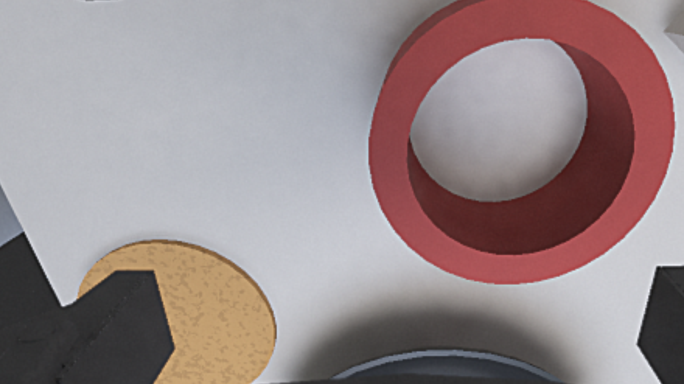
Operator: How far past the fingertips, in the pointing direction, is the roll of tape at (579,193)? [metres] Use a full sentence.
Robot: Along where the gripper points, the separation between its tips and the roll of tape at (579,193) is 0.097 meters.
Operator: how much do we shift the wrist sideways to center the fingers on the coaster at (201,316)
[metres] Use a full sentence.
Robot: The lateral offset of the coaster at (201,316) from the gripper fingertips is 0.104 meters left.
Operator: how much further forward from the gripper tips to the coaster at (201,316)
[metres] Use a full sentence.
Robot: The gripper's remaining advance to be level with the coaster at (201,316) is 0.120 meters.
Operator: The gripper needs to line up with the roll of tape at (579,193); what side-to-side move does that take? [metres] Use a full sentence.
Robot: To be in line with the roll of tape at (579,193), the fingertips should slide 0.069 meters right.
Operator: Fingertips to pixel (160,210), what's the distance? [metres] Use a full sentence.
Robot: From the fingertips, the distance to pixel (160,210) comes to 0.174 meters.
